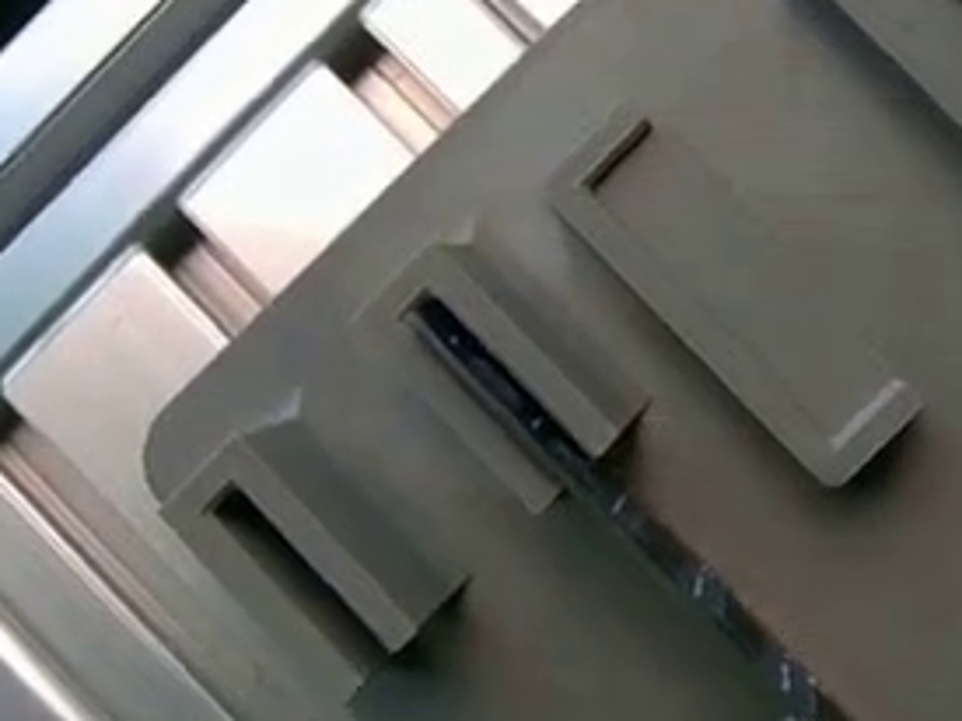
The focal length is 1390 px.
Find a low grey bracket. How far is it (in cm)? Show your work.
Location: (638, 194)
Opposite edges: (587, 143), (882, 447)
Apparent size = sqrt((882 - 587)**2 + (447 - 143)**2) = 424 px
True size ~ 5.7 cm
Distance from the camera = focal length * true size / apparent size = 1390 * 5.7 / 424 = 18.7 cm
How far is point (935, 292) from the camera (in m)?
0.20
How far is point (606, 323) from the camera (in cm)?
19.9
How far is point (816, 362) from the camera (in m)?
0.19
